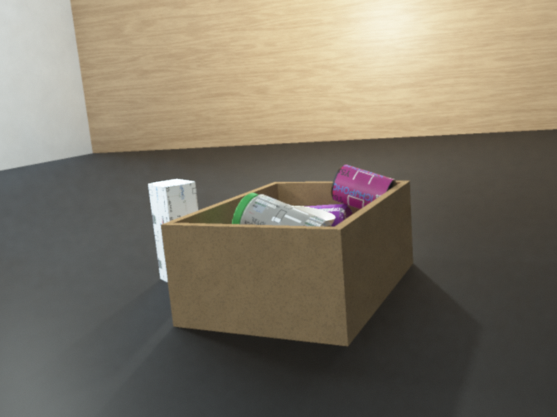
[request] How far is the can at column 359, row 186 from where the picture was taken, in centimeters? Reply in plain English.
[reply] The distance between the lens and the can at column 359, row 186 is 107.0 cm.
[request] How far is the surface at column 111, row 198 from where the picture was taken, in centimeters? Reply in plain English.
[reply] The distance between the lens and the surface at column 111, row 198 is 234.0 cm.
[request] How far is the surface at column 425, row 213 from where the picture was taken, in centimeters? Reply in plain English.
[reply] The distance between the lens and the surface at column 425, row 213 is 160.0 cm.
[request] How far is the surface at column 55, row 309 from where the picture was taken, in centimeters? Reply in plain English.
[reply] The distance between the lens and the surface at column 55, row 309 is 107.3 cm.
